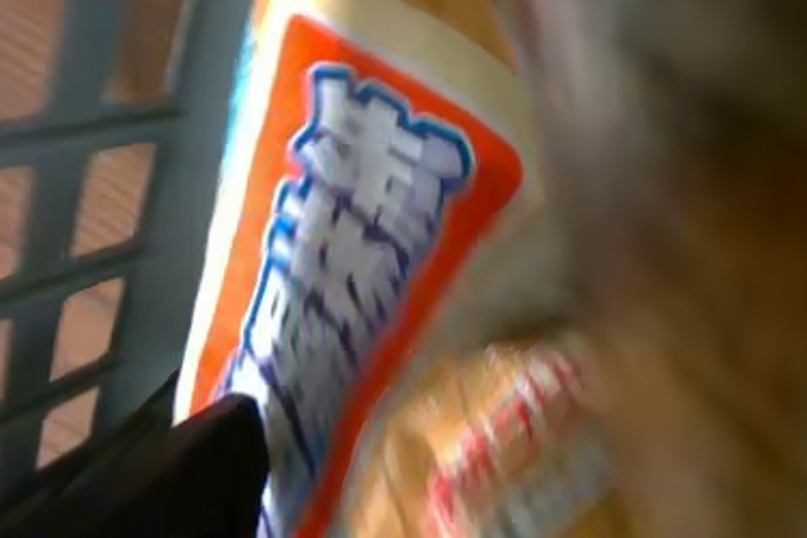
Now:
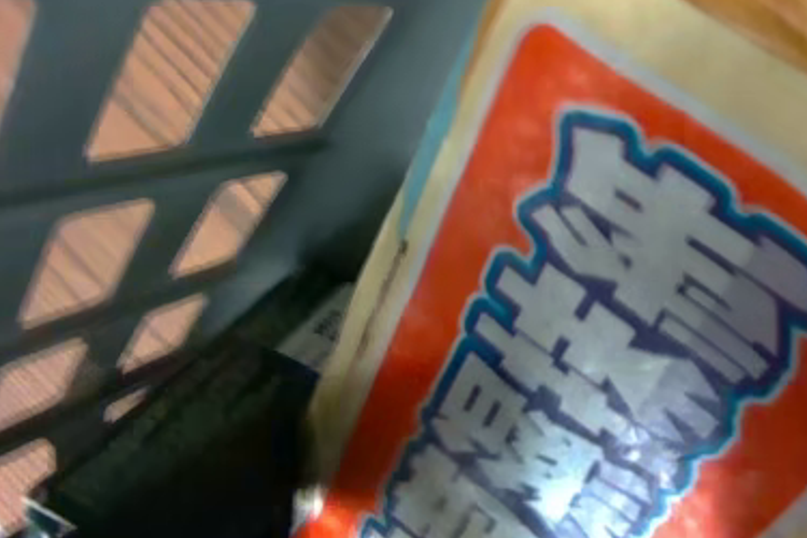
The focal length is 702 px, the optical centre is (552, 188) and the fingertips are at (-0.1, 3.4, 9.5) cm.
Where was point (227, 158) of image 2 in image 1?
[60, 277]
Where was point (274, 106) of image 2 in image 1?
[87, 220]
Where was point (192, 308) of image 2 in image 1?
[90, 401]
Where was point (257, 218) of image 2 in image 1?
[115, 307]
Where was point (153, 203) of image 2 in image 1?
[11, 321]
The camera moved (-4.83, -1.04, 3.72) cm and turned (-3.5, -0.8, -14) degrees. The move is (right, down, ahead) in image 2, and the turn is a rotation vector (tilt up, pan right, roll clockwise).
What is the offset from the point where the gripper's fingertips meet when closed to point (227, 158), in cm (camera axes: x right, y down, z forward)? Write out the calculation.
In image 1: (60, 277)
Lens distortion: small
Corrected for the turn = (60, 277) rotated by (3.5, 0.8, 14) degrees = (73, 115)
Disparity in x = 73 - 227 = -154 px
Pixels from centre = 73 - 552 = -479 px
Depth = (focal length × move right - pixels from centre × move ahead) / disparity = (702 × (-4.83) - (-479) × 3.72) / (-154) = (-3390.66 - (-1781.88)) / (-154) = -1608.78 / (-154) = 10.4 cm
Right of the camera = (x - centre x) × depth / focal length = (227 - 552) × 10.4 / 702 = -4.8 cm
Down from the camera = (y - centre y) × depth / focal length = (158 - 188) × 10.4 / 702 = -0.4 cm
From the fingertips = (right, down, depth) - fingertips = (-4.8, -0.4, 10.4) - (-0.1, 3.4, 9.5) = (-4.7, -3.8, 0.9) cm
Between the fingers? no
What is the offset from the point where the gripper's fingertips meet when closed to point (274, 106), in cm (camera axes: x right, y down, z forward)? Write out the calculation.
In image 1: (87, 220)
Lens distortion: small
Corrected for the turn = (87, 220) rotated by (3.5, 0.8, 14) degrees = (110, 66)
Disparity in x = 110 - 274 = -164 px
Pixels from centre = 110 - 552 = -442 px
Depth = (focal length × move right - pixels from centre × move ahead) / disparity = (702 × (-4.83) - (-442) × 3.72) / (-164) = (-3390.66 - (-1644.24)) / (-164) = -1746.42 / (-164) = 10.6 cm
Right of the camera = (x - centre x) × depth / focal length = (274 - 552) × 10.6 / 702 = -4.2 cm
Down from the camera = (y - centre y) × depth / focal length = (106 - 188) × 10.6 / 702 = -1.2 cm
From the fingertips = (right, down, depth) - fingertips = (-4.2, -1.2, 10.6) - (-0.1, 3.4, 9.5) = (-4.1, -4.6, 1.1) cm
Between the fingers? no
